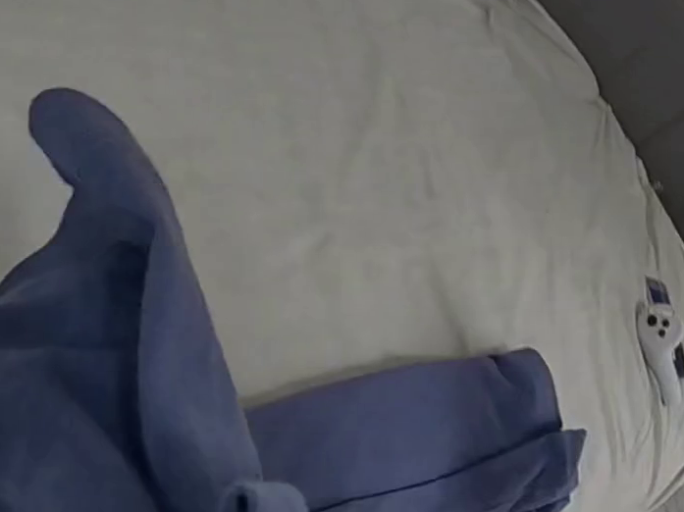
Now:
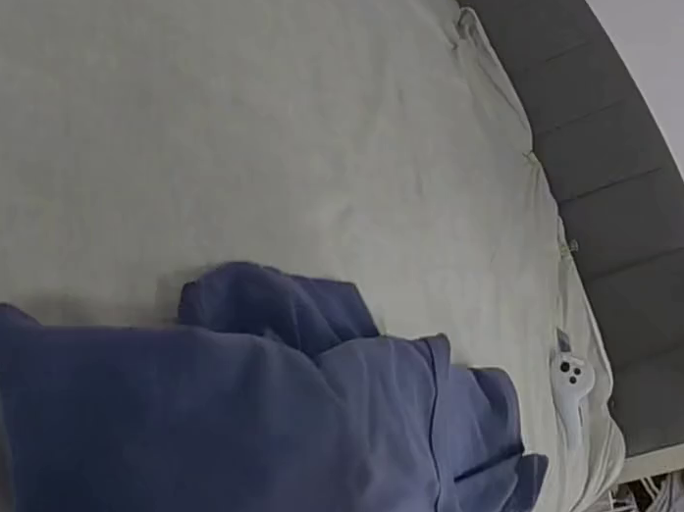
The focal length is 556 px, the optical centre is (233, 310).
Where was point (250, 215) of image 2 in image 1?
[208, 278]
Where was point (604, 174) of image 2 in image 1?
[675, 103]
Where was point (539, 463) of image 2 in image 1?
[573, 439]
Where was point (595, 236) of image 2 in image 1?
[679, 171]
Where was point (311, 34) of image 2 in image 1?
[283, 78]
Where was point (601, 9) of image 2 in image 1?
out of view
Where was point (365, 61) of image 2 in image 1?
[355, 79]
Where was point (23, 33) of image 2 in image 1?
out of view
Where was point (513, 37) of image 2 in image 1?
out of view
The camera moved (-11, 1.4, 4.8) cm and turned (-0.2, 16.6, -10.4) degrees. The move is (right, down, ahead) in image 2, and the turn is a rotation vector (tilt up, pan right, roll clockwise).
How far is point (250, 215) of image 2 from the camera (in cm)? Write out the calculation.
In image 1: (208, 278)
Lens distortion: small
With the camera's turn undone = (208, 278) rotated by (0.2, -16.6, 10.4) degrees = (48, 255)
Parallax in x = 48 − 250 = -202 px
Pixels from centre = 48 − 233 = -185 px
Depth = (focal length × move right − pixels from centre × move ahead) ÷ parallax = (556 × (-11) − (-185) × 4.8) ÷ (-202) = (-6116 − (-888)) ÷ (-202) = -5228 ÷ (-202) = 25.9 cm
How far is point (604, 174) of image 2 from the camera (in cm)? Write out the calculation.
In image 1: (675, 103)
Lens distortion: too large to triangulate
Estimated depth ≈ 87.3 cm
